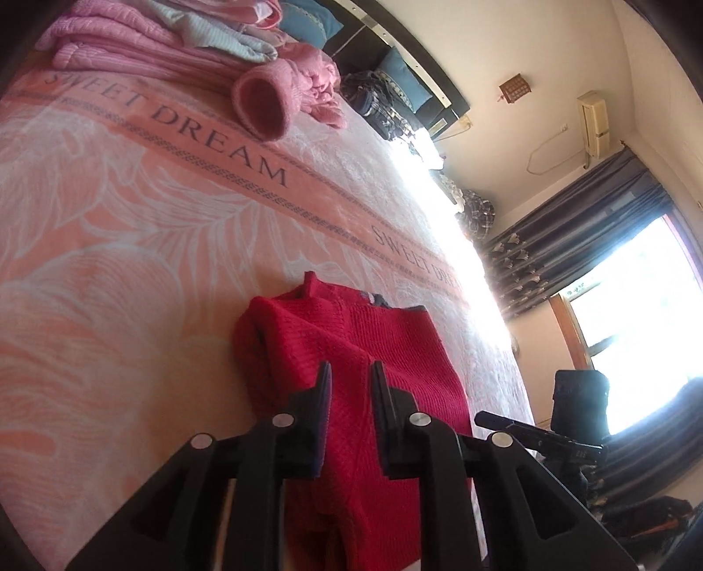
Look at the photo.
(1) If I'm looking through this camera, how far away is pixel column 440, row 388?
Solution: 25.5 cm.
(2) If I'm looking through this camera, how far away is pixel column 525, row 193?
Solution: 232.8 cm.
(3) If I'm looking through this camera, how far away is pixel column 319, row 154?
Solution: 44.2 cm.
